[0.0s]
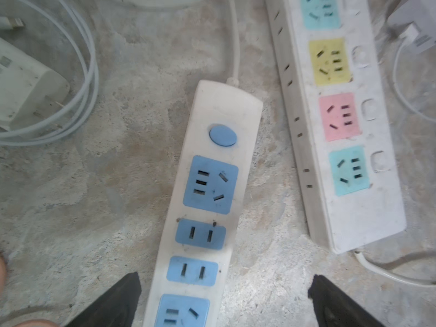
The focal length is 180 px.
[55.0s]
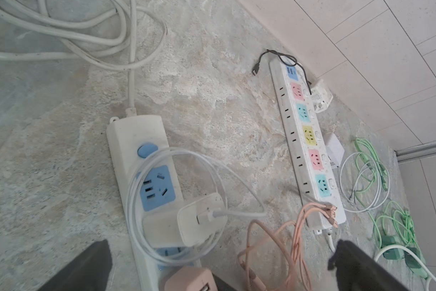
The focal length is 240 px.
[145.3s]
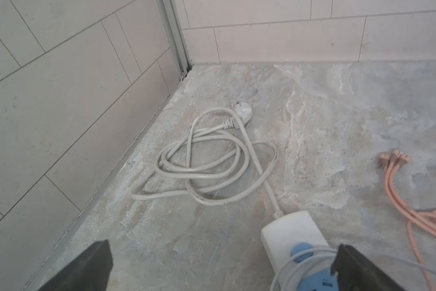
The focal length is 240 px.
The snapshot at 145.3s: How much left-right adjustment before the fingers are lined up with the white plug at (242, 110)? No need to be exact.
Estimate: 35 mm to the right.
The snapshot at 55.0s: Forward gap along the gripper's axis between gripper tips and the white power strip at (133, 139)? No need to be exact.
Roughly 138 mm ahead of the tips.
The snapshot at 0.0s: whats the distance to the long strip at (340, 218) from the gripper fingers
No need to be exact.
I estimate 113 mm.
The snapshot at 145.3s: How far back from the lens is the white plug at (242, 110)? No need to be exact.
Looks like 386 mm.
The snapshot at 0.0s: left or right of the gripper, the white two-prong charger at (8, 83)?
Looks like left.
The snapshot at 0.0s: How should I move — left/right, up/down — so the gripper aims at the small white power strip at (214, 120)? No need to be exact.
That's 7 mm to the left and 61 mm up.
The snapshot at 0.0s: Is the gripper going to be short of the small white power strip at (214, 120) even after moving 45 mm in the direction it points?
yes
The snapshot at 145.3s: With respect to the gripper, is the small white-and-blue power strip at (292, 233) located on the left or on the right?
Confirmed: right.
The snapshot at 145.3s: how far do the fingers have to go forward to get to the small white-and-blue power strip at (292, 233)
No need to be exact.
Roughly 93 mm.
